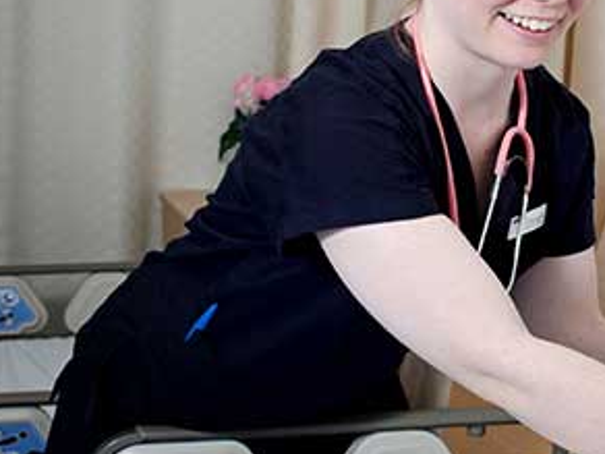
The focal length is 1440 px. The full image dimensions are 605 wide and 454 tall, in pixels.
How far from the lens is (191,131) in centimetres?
331

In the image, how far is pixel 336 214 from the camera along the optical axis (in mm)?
1349

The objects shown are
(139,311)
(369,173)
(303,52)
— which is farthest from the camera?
(303,52)

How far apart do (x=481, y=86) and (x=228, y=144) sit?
5.01ft

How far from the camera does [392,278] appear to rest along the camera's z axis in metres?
1.33

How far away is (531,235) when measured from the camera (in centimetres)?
160

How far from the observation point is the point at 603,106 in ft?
6.90

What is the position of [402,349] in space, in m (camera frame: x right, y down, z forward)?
(0.11, 0.14, 1.60)

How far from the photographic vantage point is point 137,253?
11.0 ft

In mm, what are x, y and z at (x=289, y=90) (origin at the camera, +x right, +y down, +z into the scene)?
(-13, -143, 1511)

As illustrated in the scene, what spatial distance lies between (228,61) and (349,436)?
1.78 m

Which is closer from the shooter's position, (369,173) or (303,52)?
(369,173)

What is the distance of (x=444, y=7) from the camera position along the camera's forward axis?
1454 mm

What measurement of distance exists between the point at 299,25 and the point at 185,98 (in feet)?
1.04

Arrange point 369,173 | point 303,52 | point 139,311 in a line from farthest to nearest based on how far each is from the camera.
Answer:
point 303,52, point 139,311, point 369,173

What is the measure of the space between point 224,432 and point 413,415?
207 millimetres

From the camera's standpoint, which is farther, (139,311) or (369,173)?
(139,311)

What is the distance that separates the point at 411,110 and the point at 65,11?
1.88 metres

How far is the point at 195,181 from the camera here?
336 centimetres

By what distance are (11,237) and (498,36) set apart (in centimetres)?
204

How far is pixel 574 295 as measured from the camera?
1.64 metres

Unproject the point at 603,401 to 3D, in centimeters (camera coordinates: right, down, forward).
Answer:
(27, 16, 128)
